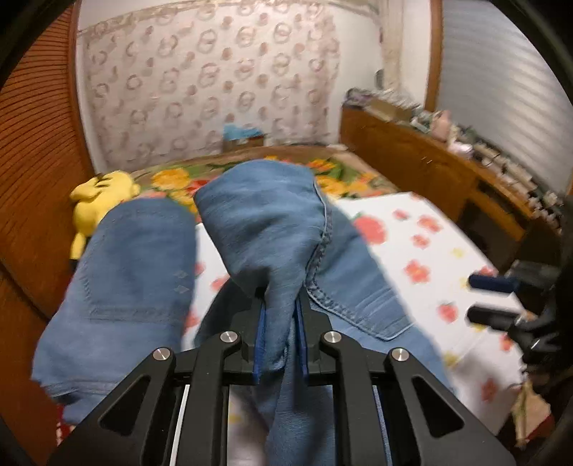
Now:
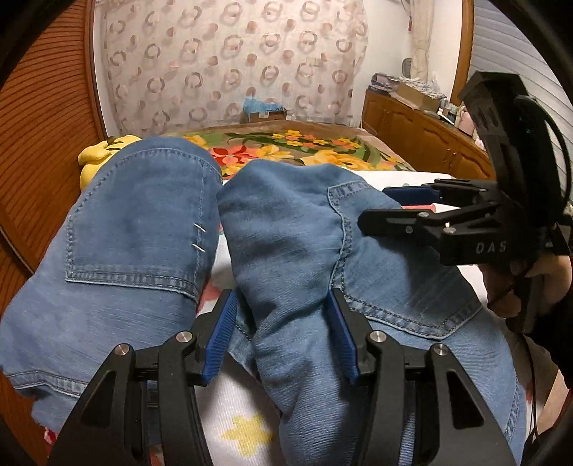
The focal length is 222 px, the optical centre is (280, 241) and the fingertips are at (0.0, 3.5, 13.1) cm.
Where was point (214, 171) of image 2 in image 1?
[189, 224]
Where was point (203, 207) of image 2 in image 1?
[182, 257]
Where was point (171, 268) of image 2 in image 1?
[163, 307]
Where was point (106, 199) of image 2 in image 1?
[109, 254]
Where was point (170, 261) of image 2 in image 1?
[162, 302]
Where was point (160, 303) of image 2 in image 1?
[157, 332]
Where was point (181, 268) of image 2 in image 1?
[170, 307]
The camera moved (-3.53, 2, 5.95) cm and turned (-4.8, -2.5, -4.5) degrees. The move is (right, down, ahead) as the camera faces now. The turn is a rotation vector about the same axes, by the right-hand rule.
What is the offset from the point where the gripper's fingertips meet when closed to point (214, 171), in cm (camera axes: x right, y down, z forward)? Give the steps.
Same point in image 1: (189, 224)
Lens distortion: too large to triangulate
Estimated depth ≈ 20.6 cm
Right of the camera ≈ -6.6 cm
Down from the camera ≈ -7.0 cm
Offset = (right, down, depth) - fingertips = (-6.6, -7.0, 20.6) - (0.0, 3.5, 13.1) = (-6.6, -10.5, 7.5) cm
Between the fingers? no
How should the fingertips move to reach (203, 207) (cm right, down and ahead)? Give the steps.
Same point in image 1: (182, 257)
Lens distortion: too large to triangulate
Estimated depth ≈ 17.4 cm
Right of the camera ≈ -6.3 cm
Down from the camera ≈ -2.8 cm
Offset = (right, down, depth) - fingertips = (-6.3, -2.8, 17.4) - (0.0, 3.5, 13.1) = (-6.3, -6.3, 4.3) cm
Between the fingers? no
